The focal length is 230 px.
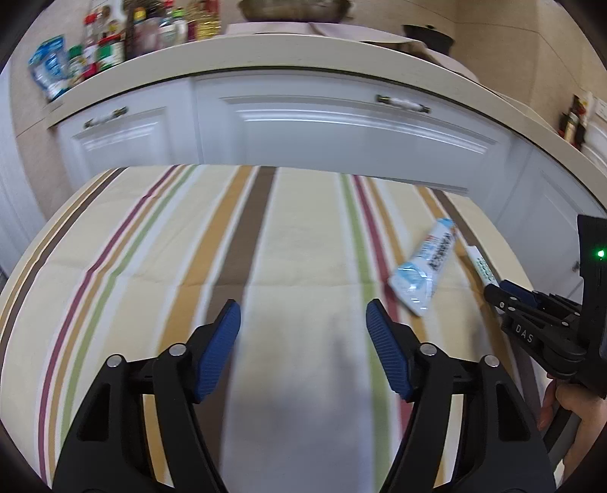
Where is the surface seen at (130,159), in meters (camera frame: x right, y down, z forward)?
(-0.364, -0.179, 0.366)

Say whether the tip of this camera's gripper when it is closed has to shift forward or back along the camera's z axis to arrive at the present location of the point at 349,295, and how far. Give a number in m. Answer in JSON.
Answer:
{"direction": "forward", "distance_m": 0.062}

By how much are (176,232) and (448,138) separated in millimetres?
559

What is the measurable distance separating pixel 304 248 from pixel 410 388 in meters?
0.178

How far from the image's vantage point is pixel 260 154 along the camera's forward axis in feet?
1.414

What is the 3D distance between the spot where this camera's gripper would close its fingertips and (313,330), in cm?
4.8

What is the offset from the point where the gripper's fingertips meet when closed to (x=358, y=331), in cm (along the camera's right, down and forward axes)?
(4.2, 3.1, 3.8)

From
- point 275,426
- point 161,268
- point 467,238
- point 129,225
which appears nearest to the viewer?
point 275,426

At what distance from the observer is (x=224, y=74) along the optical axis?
11.97 inches

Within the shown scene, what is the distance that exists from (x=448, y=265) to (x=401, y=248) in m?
0.060

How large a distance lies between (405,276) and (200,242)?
0.657ft

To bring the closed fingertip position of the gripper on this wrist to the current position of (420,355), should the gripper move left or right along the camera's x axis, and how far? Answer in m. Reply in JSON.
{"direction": "right", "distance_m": 0.042}

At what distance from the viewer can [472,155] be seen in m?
0.453

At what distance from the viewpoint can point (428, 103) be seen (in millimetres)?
361

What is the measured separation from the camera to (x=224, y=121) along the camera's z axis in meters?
0.372

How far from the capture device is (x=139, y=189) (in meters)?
0.293

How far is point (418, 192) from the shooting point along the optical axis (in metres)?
0.337

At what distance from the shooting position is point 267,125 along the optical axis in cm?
39.0

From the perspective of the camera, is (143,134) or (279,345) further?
(143,134)

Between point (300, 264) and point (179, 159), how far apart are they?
36.3 centimetres

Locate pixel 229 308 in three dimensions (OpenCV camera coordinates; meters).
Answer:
(-0.036, 0.031, 0.107)

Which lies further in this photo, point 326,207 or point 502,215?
point 502,215

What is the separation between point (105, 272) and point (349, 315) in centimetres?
24.7

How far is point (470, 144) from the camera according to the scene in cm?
43.2

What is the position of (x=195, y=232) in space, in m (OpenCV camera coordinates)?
(-0.117, -0.014, 0.233)

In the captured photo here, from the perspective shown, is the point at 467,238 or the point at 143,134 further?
the point at 143,134

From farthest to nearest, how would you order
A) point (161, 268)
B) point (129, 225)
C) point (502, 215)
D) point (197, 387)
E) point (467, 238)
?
point (502, 215) > point (467, 238) > point (129, 225) > point (161, 268) > point (197, 387)
